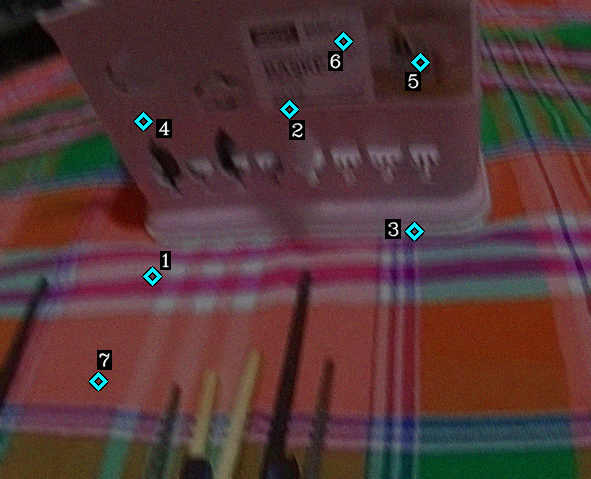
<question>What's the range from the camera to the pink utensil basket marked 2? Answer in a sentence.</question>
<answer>That's 174 mm.</answer>
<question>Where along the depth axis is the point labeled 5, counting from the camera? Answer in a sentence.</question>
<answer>The camera is 154 mm from the point labeled 5.</answer>
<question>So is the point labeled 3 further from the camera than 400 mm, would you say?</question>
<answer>No</answer>
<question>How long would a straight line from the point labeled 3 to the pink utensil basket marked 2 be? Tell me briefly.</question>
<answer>Just about 64 mm.</answer>
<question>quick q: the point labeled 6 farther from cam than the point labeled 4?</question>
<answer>No</answer>
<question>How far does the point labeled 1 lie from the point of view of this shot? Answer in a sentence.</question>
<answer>The camera is 203 mm from the point labeled 1.</answer>
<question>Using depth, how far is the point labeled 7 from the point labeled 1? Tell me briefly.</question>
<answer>About 49 mm, straight-line.</answer>
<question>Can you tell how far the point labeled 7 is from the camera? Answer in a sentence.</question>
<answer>It's about 170 mm away.</answer>
